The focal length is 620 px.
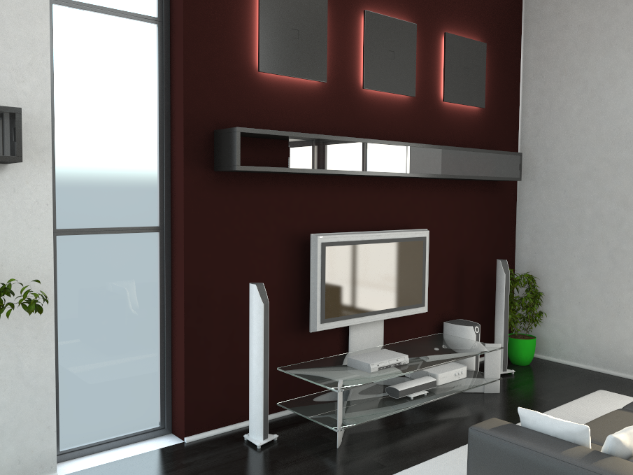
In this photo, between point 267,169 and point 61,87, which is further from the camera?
point 267,169

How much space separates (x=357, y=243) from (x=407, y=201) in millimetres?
930

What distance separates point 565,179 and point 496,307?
162 cm

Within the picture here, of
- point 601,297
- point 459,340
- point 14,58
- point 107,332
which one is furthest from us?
point 601,297

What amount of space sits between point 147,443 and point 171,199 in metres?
1.78

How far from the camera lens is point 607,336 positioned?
640 cm

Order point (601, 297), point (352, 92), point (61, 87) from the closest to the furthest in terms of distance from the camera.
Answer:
point (61, 87)
point (352, 92)
point (601, 297)

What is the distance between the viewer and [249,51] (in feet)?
15.5

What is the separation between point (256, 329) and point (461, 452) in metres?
1.69

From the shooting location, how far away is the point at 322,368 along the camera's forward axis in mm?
4977

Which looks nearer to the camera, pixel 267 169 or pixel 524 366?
pixel 267 169

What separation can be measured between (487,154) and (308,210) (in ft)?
7.06

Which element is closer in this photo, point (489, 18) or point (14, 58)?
point (14, 58)

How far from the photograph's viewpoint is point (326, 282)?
5095 mm

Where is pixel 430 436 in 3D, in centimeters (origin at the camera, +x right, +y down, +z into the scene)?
(86, 150, 469)

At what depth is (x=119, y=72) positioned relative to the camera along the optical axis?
430cm

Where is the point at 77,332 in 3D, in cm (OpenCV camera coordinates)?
(-162, 65, 422)

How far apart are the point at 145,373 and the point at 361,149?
2440 mm

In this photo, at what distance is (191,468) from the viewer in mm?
4123

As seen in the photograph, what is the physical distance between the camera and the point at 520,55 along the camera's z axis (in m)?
7.03

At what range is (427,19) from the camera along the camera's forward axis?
5983 mm

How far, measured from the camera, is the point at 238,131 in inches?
171

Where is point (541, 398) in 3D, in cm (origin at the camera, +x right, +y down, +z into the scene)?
(203, 145, 560)
